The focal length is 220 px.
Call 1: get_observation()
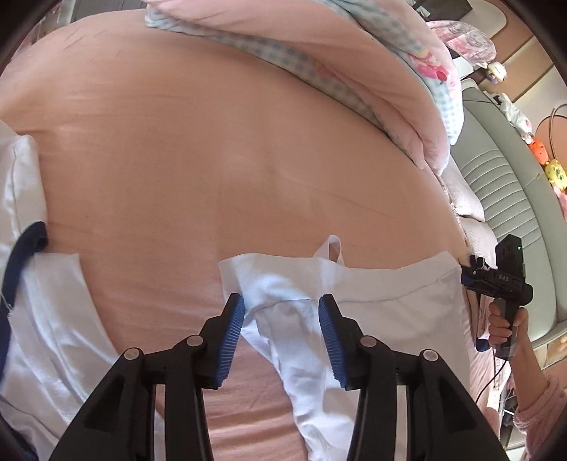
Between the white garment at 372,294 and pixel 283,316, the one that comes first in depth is pixel 283,316.
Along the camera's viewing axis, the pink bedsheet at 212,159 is 14.5 cm out.
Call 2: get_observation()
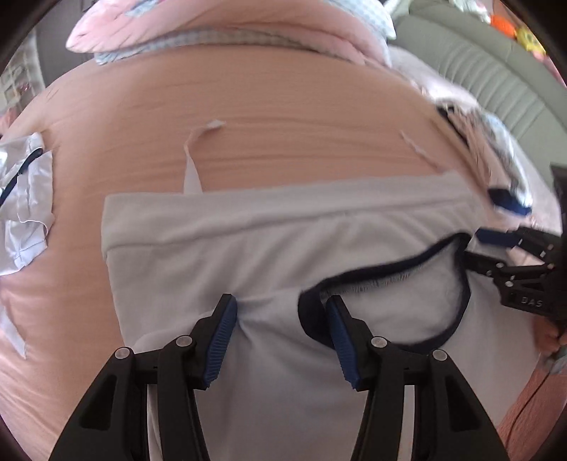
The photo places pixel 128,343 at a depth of 9.3 cm.
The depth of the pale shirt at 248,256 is 12.8 cm.
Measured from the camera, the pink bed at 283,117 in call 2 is 21.3 cm away.
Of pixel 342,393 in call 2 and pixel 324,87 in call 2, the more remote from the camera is pixel 324,87 in call 2.
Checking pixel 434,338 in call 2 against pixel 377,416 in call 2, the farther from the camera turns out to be pixel 434,338 in call 2.
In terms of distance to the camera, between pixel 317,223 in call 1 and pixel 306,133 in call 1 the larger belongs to pixel 306,133 in call 1.
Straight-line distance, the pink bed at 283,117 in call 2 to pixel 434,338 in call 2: 25.3 cm.
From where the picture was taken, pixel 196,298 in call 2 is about 11.3 cm away.
